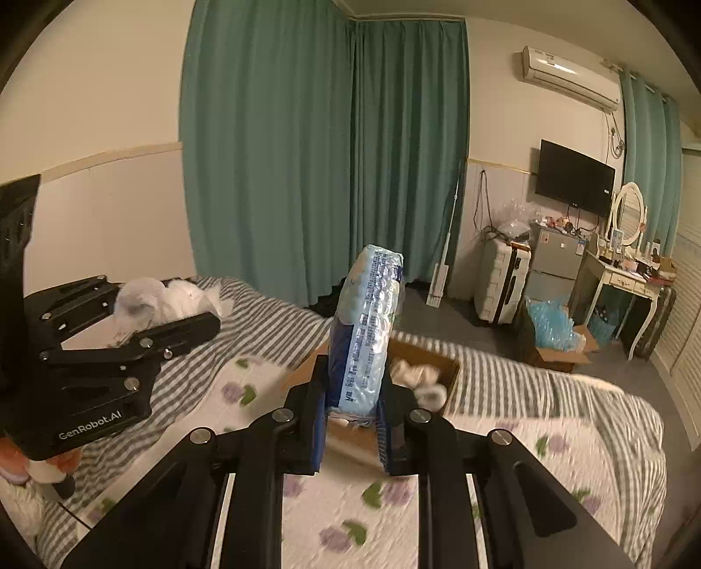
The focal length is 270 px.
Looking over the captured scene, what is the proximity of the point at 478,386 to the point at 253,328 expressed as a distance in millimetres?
509

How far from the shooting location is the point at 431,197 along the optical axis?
199.7cm

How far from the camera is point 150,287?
14.2 centimetres

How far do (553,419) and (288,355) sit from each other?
1.827 feet

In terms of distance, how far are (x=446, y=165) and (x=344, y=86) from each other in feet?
3.265

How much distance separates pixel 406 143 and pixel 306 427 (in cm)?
219.7

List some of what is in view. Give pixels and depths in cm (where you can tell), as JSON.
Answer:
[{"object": "open cardboard box", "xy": [442, 364], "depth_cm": 41.7}, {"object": "dresser", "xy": [622, 280]}, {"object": "suitcase", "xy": [500, 280], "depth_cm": 160.3}, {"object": "flower-print quilt", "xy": [548, 460], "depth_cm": 29.8}]

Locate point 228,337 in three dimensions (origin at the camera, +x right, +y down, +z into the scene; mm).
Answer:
(-270, 98, 556)

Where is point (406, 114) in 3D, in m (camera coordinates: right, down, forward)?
(0.448, -1.397, 1.735)

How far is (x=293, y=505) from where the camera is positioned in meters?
0.294

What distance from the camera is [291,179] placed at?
1339mm

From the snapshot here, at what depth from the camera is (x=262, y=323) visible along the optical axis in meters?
0.634

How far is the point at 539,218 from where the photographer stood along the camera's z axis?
4.977 feet

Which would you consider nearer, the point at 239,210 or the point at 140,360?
the point at 140,360

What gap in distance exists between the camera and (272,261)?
1.354 metres

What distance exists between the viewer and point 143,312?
13.8 centimetres

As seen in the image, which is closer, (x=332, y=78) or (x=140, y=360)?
(x=140, y=360)

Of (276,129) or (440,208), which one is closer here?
(276,129)
